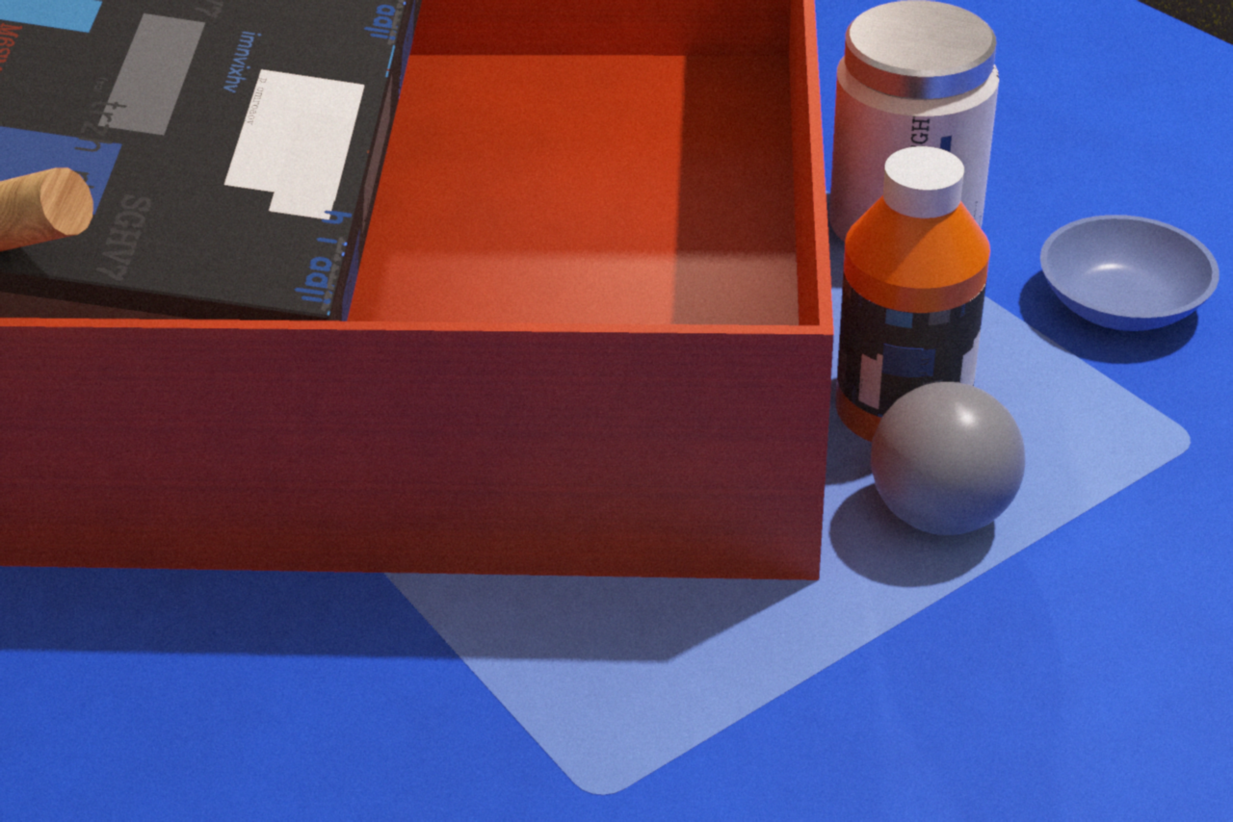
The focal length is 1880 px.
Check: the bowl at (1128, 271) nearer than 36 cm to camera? No
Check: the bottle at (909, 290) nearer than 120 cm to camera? Yes
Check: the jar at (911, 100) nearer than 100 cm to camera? Yes
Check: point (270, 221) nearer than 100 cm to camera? Yes
